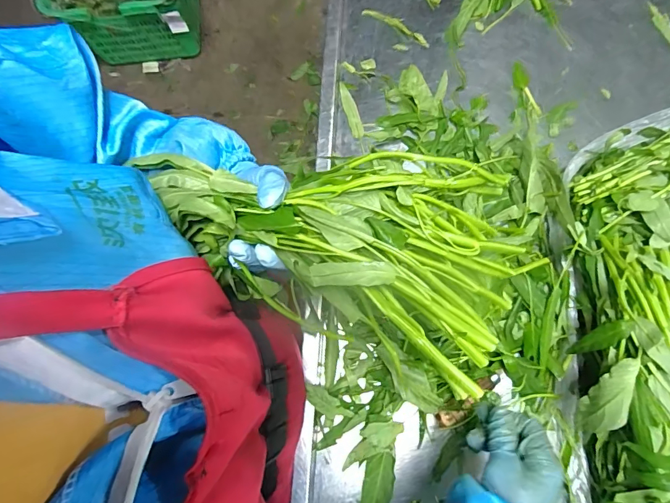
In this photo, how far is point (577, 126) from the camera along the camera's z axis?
0.575 meters

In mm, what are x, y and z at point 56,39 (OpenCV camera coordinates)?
(-213, -163, 330)

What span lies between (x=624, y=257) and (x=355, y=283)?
1.068 ft

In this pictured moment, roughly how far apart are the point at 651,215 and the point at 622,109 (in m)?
0.239

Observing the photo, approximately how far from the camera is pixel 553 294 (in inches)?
18.50

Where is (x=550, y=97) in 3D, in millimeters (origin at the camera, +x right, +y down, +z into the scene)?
(324, -231, 586)

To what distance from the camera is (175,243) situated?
0.281 m

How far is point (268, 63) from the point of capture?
4.920ft

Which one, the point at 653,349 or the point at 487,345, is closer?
the point at 487,345

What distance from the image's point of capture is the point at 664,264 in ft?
1.319

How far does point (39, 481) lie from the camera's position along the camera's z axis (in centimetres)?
17.5

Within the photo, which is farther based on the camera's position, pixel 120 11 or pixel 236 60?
pixel 236 60

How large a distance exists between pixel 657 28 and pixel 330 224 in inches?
25.96

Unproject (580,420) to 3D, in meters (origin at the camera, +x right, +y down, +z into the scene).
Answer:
(0.268, 0.184, 0.422)

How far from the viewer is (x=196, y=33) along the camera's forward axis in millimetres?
1356

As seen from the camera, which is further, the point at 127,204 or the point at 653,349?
the point at 653,349

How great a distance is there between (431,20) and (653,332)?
0.533m

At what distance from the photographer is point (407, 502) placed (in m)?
0.496

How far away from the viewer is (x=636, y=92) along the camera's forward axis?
0.582 m

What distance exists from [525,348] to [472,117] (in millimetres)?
332

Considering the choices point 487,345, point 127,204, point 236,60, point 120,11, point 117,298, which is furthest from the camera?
point 236,60

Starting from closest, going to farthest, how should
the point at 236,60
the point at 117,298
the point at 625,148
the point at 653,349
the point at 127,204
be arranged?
the point at 117,298 < the point at 127,204 < the point at 653,349 < the point at 625,148 < the point at 236,60

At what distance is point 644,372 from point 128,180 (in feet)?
1.566
